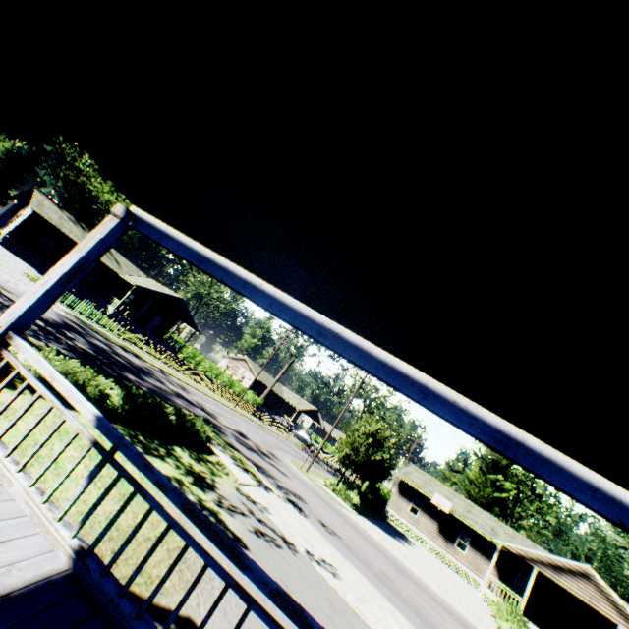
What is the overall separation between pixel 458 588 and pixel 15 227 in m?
49.6

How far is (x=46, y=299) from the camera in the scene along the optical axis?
14.5 feet

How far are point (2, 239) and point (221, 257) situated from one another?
38862mm

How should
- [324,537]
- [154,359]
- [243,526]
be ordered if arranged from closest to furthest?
[243,526] → [324,537] → [154,359]

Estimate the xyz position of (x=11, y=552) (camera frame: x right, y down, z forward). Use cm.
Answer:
(-268, 211, 278)

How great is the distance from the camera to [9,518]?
3074 millimetres

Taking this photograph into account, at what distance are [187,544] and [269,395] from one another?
60.8 m

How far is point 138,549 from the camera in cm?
535

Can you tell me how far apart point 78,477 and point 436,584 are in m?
22.5

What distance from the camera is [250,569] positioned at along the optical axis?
2.86 metres

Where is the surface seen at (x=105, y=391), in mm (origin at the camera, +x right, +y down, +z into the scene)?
(-6392, 2361, 9625)

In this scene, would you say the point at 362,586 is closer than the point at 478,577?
Yes

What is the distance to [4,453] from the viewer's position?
3580 mm

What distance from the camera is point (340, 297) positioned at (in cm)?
306

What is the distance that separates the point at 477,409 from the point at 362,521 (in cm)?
2335

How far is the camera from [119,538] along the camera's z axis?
531 cm

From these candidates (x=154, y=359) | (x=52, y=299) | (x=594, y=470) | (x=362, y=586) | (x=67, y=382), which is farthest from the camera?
(x=154, y=359)

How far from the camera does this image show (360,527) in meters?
19.9

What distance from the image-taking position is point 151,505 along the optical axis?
3172mm

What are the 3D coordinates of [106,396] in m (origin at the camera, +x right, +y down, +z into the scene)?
(-6.32, 2.49, 9.55)

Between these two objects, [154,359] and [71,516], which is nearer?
[71,516]

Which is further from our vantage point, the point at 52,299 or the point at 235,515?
the point at 235,515

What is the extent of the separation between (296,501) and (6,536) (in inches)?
564
